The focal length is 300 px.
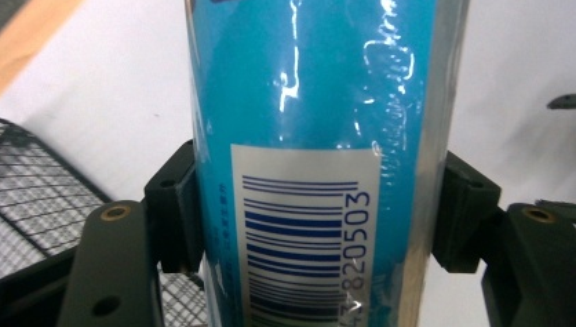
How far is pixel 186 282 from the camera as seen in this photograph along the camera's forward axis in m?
0.274

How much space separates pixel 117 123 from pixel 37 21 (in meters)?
0.127

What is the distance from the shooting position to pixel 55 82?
286 mm

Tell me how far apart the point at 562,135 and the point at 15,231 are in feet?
1.686

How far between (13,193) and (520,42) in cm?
49.8

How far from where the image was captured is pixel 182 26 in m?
0.287

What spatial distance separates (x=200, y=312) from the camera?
27.2 centimetres

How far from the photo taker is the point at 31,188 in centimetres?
27.9

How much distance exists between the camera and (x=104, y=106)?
28.5cm

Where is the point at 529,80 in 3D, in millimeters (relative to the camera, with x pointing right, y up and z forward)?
(227, 78, 277)

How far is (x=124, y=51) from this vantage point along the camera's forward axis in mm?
287

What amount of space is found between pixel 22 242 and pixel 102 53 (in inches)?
7.51

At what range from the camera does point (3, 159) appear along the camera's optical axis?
0.925 feet

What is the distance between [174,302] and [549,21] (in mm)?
437

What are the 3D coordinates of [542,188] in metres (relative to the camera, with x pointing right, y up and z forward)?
(0.235, -0.023, 0.273)

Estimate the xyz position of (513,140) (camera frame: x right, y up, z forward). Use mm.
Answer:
(209, 22, 275)

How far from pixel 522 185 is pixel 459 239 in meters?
0.260

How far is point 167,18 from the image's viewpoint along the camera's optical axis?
0.942 feet
